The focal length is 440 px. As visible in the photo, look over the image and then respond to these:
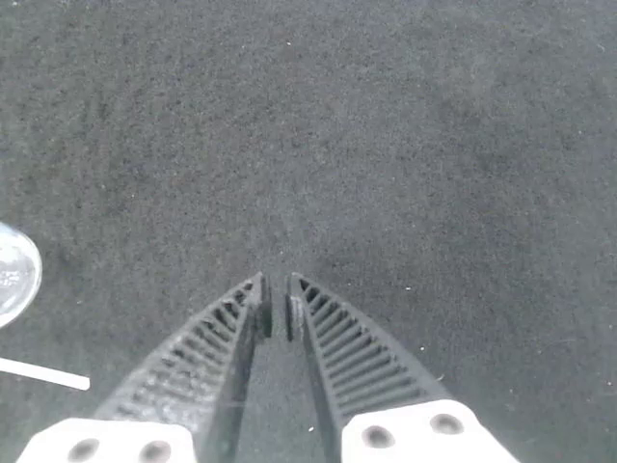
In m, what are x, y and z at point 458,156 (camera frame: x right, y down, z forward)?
(0.065, -0.030, 0.181)

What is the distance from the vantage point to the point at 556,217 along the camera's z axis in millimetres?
175

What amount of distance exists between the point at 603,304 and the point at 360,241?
9.4 cm

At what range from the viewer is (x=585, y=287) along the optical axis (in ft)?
0.547

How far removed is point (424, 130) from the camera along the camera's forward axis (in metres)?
0.184

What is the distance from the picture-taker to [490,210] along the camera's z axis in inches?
6.88

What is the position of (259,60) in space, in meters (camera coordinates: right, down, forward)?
(-0.018, -0.074, 0.192)

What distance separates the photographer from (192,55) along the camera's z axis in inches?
7.56

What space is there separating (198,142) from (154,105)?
0.026m

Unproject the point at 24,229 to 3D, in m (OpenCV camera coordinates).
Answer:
(-0.106, 0.000, 0.168)

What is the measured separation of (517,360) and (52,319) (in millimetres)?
169

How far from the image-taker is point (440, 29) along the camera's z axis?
0.199 meters

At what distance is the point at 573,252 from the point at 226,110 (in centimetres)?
15.1

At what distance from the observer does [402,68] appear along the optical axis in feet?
0.632

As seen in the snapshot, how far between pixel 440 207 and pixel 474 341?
0.172ft

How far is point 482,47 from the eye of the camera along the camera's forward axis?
196 mm

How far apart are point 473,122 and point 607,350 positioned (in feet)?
0.333

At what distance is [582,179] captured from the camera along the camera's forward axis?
0.589ft
